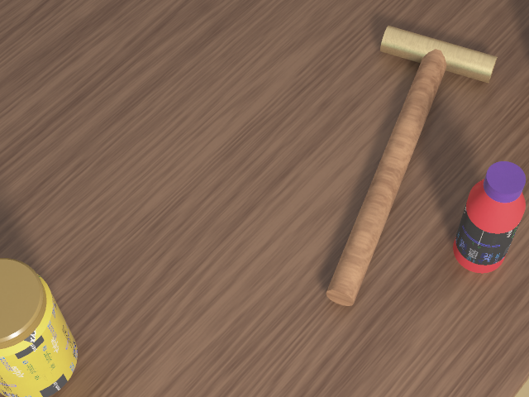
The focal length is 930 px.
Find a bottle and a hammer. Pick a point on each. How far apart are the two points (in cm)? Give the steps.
Bottle: pixel (491, 218), depth ≈ 73.4 cm
Hammer: pixel (401, 146), depth ≈ 84.6 cm
Difference across the image ≈ 8.3 cm
Depth difference = 84.6 − 73.4 = 11.2 cm
Straight-line distance = √(difference across the image² + depth difference²) = √(8.3² + 11.2²) = 13.9 cm
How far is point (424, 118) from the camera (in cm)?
87.0
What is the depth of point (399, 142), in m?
0.849
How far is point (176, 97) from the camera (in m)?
0.913
